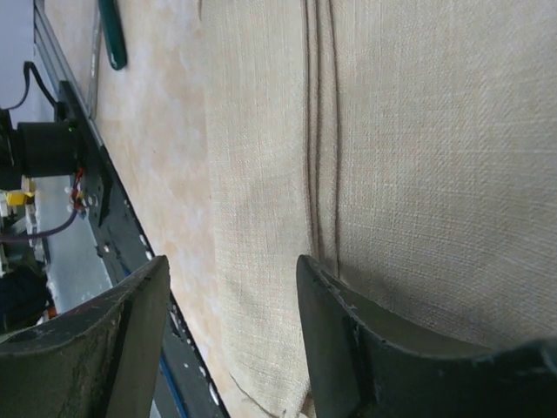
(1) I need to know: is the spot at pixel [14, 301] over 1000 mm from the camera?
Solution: Yep
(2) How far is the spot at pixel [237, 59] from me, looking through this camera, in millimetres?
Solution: Along the camera's viewing axis, the spot at pixel [237, 59] is 170 mm out.
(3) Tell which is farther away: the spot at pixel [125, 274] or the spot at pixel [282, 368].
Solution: Between the spot at pixel [125, 274] and the spot at pixel [282, 368], the more distant from the lens is the spot at pixel [125, 274].
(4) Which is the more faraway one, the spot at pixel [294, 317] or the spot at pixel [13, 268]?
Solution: Looking at the spot at pixel [294, 317] and the spot at pixel [13, 268], the one further back is the spot at pixel [13, 268].
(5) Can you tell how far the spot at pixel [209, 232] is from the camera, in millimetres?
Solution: From where the picture was taken, the spot at pixel [209, 232] is about 233 mm away.
